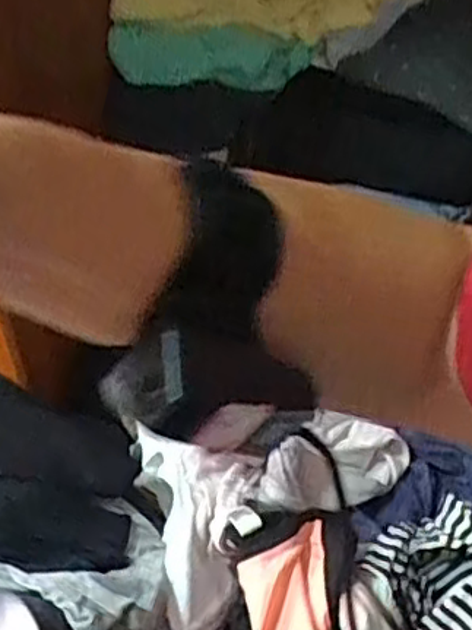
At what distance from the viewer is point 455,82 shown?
30.08 inches

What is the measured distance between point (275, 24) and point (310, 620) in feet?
2.030

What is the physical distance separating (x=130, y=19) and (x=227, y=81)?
0.120m

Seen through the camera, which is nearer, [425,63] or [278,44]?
[425,63]

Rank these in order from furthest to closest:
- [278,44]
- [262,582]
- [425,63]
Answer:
[278,44] → [425,63] → [262,582]

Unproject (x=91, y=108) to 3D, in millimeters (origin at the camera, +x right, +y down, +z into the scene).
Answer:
(-171, -241, 1007)

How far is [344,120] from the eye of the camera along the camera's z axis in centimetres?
89.9

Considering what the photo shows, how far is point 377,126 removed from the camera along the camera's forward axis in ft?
2.940

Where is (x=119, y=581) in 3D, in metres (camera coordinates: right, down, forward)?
(-0.099, 0.226, 0.684)

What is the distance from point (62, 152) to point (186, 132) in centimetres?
79.7

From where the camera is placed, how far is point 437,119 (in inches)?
32.63

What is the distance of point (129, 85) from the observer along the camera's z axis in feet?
3.184

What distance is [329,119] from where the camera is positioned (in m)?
0.914

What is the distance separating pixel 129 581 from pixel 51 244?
1.687 ft

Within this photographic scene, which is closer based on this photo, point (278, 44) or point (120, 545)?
point (120, 545)

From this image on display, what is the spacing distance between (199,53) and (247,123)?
113 millimetres

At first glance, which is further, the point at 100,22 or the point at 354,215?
the point at 100,22

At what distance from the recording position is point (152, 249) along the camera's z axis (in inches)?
10.22

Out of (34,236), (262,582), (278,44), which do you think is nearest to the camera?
(34,236)

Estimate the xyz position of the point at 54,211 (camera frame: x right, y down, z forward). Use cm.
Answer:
(-5.2, -2.9, 24.2)

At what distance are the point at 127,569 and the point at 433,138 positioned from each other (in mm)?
530

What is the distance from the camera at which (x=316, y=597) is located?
2.314 ft

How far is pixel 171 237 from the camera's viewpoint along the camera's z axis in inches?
10.32
